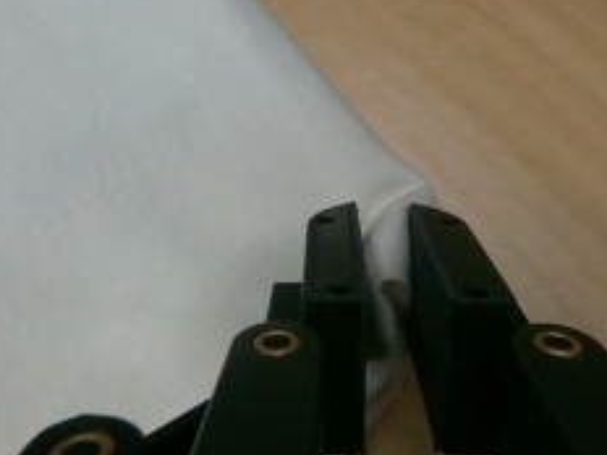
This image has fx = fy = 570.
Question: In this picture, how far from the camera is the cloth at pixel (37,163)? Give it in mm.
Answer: 103 mm.

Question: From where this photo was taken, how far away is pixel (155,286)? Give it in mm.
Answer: The depth is 94 mm.

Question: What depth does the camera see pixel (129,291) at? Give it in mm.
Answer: Depth: 94 mm.

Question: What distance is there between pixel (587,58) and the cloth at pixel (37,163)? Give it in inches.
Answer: Close to 5.2 in.

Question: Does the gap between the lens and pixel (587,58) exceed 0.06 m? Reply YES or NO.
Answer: YES.

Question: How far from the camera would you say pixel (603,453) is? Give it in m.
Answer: Depth: 0.051 m.

